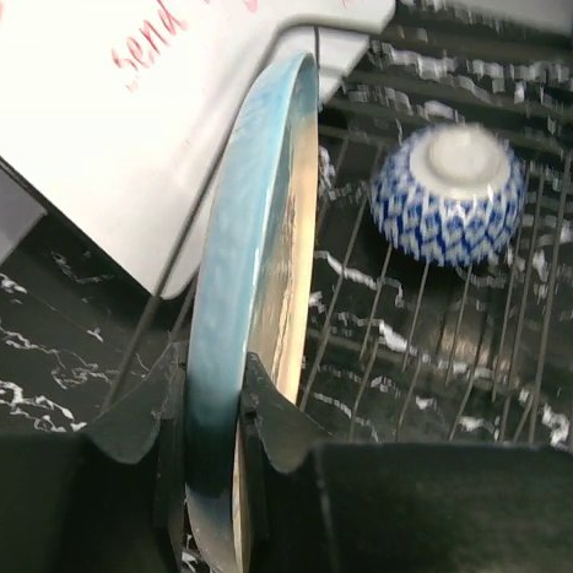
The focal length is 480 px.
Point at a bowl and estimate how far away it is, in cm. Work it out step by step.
Pixel: (447, 199)
Edge pixels: (447, 124), (447, 265)
Size in pixels = 265 - 124 = 141 px
Actual size ~ 10.8 cm
Distance = focal length * actual size / size in pixels = 480 * 10.8 / 141 = 36.8 cm
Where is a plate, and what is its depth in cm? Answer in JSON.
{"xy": [257, 266], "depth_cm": 11.0}
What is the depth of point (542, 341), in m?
0.356
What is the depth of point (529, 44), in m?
0.478
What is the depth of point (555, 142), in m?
0.427
